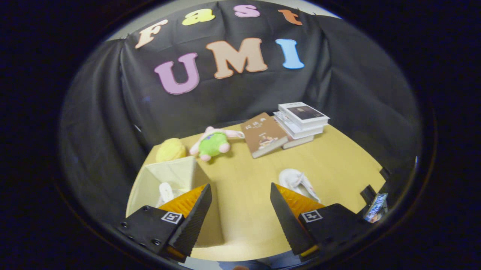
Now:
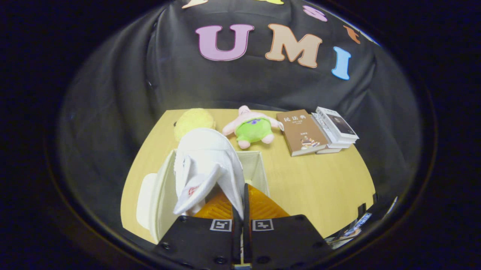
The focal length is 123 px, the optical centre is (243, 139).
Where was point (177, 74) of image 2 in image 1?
[154, 113]
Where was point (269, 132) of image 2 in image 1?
[222, 143]
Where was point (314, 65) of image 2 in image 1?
[264, 67]
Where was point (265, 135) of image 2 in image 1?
[219, 145]
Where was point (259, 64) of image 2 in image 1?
[215, 85]
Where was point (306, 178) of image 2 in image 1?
[272, 176]
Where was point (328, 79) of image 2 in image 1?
[284, 74]
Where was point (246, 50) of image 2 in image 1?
[199, 77]
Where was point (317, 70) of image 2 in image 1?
[269, 70]
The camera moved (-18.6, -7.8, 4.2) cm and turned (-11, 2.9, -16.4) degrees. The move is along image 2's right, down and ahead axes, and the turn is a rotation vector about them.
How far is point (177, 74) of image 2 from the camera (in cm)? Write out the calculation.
In image 1: (154, 113)
Lens distortion: too large to triangulate
Estimated depth ≈ 60.4 cm
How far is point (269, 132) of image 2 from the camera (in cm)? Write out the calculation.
In image 1: (222, 143)
Lens distortion: small
Corrected for the turn = (222, 143) rotated by (11, -2.9, 16.4) degrees = (218, 112)
Disparity in x = 218 - 269 = -51 px
Pixels from centre = 218 - 243 = -25 px
Depth = (focal length × move right - pixels from centre × move ahead) / disparity = (123 × (-18.6) - (-25) × 4.2) / (-51) = (-2287.8 - (-105)) / (-51) = -2182.8 / (-51) = 42.8 cm
